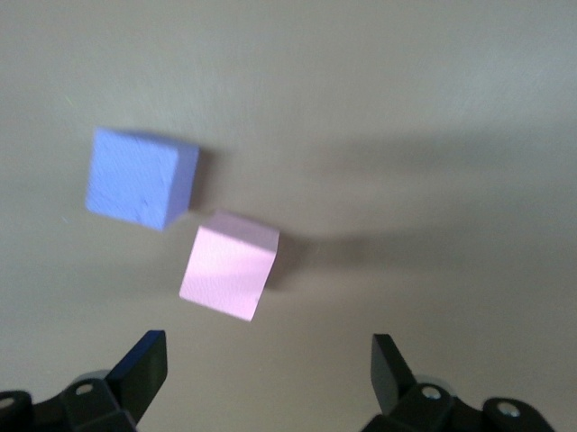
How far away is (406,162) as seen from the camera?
0.956 ft

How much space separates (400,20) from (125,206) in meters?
0.25

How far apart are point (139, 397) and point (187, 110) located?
0.23m

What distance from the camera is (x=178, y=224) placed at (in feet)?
1.02

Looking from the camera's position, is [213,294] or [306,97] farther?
[306,97]

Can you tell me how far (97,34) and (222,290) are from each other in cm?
22.3

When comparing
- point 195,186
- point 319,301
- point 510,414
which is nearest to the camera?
point 510,414

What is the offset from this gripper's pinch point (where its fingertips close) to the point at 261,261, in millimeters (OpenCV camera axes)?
(-11, -33, 85)

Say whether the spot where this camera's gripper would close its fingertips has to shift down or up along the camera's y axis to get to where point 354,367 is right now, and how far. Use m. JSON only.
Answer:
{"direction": "down", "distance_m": 0.083}

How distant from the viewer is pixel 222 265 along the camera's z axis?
0.824ft

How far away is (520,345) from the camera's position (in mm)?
331

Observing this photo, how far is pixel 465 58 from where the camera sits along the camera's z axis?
0.27 metres

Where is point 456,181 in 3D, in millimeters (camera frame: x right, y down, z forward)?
(140, -33, 294)

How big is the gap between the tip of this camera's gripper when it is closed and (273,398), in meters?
0.23

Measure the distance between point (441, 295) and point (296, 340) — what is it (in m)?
0.14

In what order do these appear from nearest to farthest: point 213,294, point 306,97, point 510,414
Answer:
point 510,414, point 213,294, point 306,97

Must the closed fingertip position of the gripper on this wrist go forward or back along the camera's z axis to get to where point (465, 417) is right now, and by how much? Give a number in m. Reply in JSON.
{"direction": "back", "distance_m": 0.063}

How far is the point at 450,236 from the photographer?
0.31 metres

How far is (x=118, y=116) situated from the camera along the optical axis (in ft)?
0.94

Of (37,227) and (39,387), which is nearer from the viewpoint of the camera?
(37,227)

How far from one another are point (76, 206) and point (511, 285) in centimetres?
40.0

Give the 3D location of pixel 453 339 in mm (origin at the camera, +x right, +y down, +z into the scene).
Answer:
(155, 115, 332)

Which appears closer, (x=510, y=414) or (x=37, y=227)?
(x=510, y=414)

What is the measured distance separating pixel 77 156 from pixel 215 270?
0.541ft

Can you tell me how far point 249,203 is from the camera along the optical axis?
0.997 ft

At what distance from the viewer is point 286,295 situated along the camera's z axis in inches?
12.79

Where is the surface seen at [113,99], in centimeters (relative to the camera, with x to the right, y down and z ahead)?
(-14.6, -9.9, 28.5)
